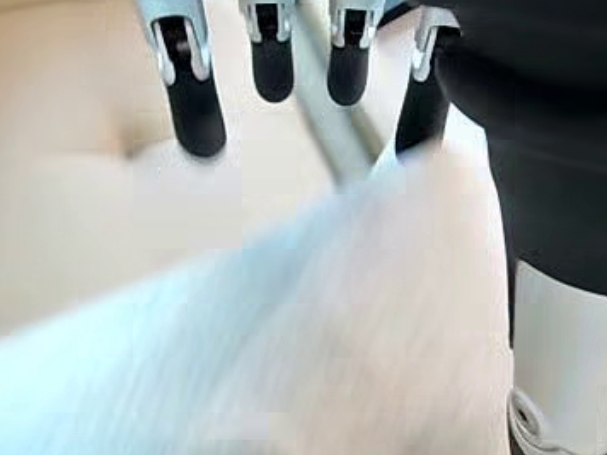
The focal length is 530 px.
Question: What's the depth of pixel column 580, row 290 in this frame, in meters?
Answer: About 0.066 meters

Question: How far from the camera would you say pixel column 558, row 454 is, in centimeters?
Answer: About 8.6 centimeters

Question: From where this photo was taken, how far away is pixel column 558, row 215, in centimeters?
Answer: About 6.2 centimeters

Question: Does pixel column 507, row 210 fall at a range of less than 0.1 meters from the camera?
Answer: Yes

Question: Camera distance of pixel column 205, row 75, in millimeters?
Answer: About 152 millimeters

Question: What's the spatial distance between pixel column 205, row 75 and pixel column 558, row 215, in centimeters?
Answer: About 11.6 centimeters

